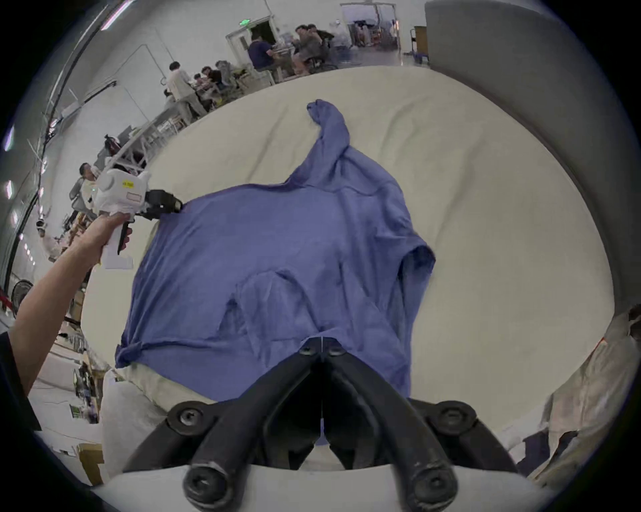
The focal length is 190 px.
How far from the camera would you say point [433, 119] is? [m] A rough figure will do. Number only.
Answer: 0.32
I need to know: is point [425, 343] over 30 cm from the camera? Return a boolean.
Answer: False
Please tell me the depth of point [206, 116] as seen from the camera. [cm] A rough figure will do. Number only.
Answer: 88
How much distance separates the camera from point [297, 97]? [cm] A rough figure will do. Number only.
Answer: 54
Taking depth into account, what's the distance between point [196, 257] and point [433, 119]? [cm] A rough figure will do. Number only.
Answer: 58
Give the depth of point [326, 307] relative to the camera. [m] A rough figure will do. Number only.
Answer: 0.19
